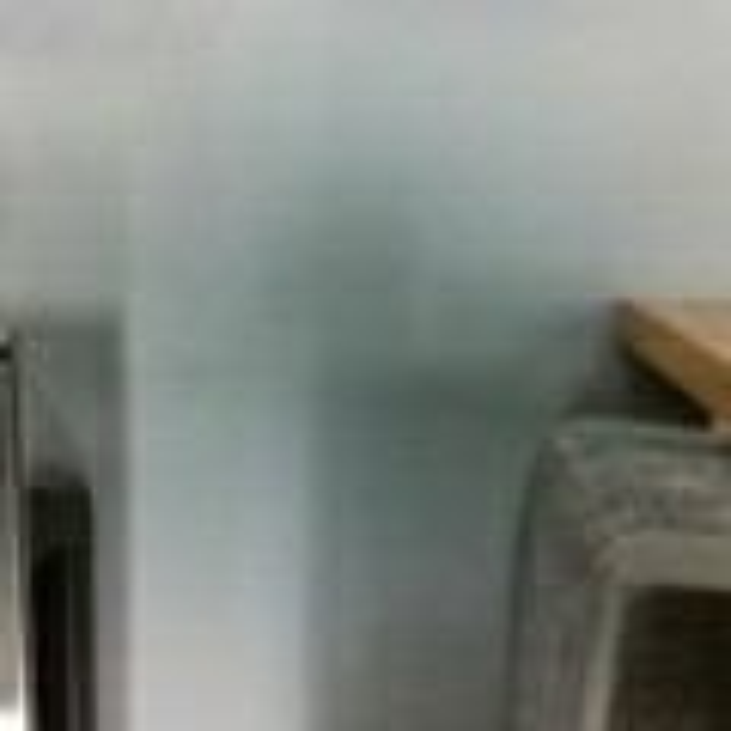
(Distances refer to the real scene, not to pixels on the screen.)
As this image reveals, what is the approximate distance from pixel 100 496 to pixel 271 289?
0.281 feet

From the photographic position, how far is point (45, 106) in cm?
26.5

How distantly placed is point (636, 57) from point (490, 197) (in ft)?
0.181

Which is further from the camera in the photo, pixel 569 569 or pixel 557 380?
pixel 557 380

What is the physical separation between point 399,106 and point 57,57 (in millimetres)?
96

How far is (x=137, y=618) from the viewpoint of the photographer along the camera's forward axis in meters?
0.302

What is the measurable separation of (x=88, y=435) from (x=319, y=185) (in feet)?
0.345

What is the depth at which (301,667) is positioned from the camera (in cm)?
30.8

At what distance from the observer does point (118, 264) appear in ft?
0.905

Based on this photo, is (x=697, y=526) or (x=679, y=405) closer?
(x=697, y=526)

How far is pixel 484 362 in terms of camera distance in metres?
0.286

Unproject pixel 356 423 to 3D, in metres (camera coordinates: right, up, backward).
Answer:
(-0.012, -0.009, -0.289)

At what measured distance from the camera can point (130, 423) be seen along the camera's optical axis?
0.287 metres

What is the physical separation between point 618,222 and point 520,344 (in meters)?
0.046

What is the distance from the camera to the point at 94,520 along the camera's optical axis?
29.3 cm

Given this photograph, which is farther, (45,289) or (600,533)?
(45,289)

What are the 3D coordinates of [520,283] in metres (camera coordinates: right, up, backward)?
(0.038, 0.034, -0.280)

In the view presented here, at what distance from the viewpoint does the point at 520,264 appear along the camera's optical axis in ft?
0.913

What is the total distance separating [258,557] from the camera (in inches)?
11.77

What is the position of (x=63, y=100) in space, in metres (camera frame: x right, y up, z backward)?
(-0.093, 0.083, -0.264)
